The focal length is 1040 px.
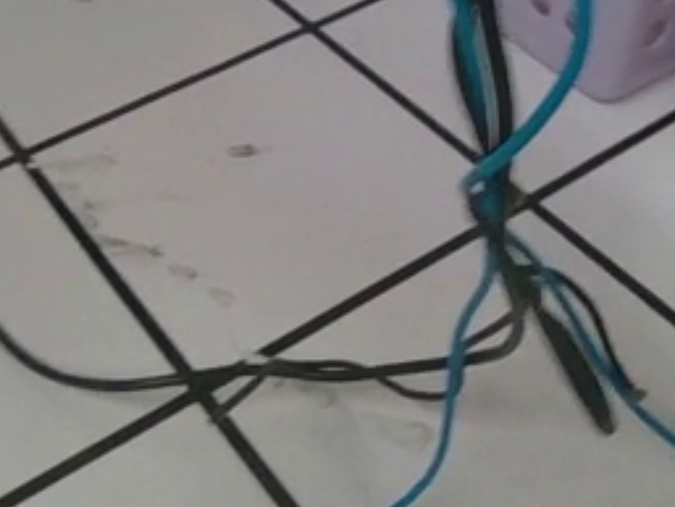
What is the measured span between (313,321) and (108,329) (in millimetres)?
49

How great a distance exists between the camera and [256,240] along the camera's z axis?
0.872ft

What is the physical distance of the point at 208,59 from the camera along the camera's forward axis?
12.56 inches

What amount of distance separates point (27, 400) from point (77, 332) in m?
0.02

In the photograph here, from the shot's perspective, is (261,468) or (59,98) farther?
(59,98)

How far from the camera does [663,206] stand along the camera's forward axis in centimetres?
27.0

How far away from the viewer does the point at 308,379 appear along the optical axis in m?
0.24

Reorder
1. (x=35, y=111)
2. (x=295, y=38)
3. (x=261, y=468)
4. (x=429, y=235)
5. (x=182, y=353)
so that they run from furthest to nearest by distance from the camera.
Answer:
(x=295, y=38), (x=35, y=111), (x=429, y=235), (x=182, y=353), (x=261, y=468)

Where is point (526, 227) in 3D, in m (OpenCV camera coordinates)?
(0.048, -0.007, 0.267)

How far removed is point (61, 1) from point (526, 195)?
173 mm

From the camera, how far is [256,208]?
273mm

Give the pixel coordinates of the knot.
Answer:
(492, 179)

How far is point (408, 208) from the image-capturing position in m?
0.27

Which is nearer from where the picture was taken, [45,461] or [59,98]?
[45,461]

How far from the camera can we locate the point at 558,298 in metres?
0.25

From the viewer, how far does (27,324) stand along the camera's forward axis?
9.78 inches

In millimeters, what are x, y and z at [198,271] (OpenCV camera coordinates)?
(-35, 4, 259)

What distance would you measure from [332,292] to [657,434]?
0.264 feet
